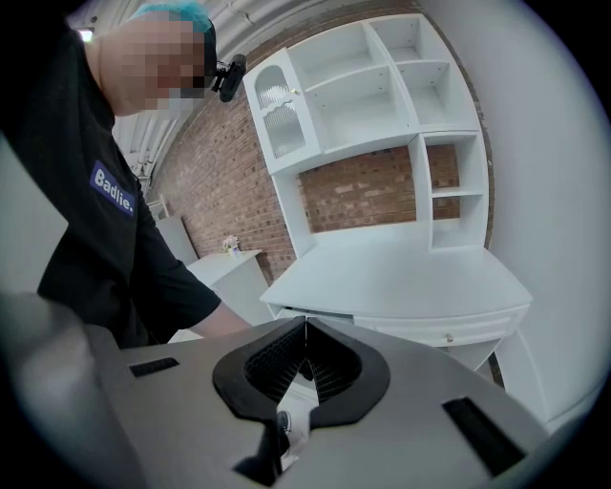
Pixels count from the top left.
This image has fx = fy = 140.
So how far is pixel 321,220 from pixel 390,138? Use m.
It comes to 0.669 m.
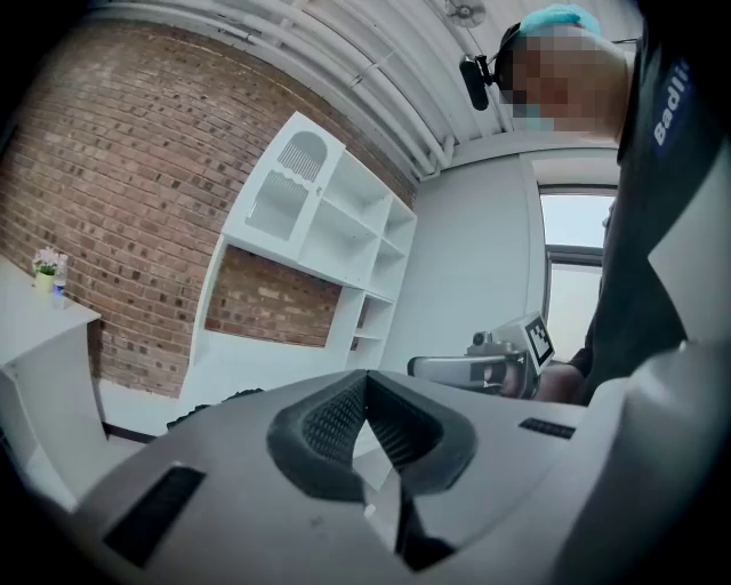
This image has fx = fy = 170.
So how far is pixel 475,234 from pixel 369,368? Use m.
It comes to 1.248 m.
